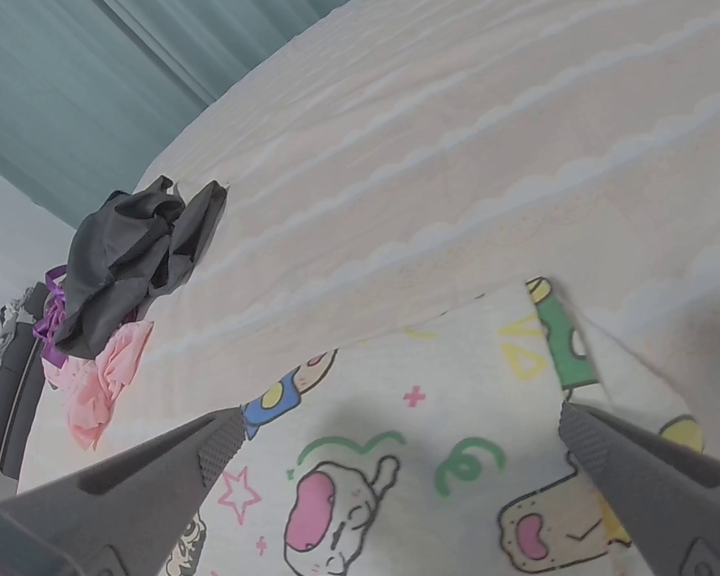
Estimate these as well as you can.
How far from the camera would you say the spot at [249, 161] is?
42.0 cm.

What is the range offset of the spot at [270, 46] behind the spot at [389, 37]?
79.4 cm.

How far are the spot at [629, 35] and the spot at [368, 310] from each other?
25.9 cm.

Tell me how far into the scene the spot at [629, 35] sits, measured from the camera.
14.6 cm.

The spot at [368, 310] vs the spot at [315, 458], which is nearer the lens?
The spot at [315, 458].

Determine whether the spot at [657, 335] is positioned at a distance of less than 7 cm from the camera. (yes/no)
No.

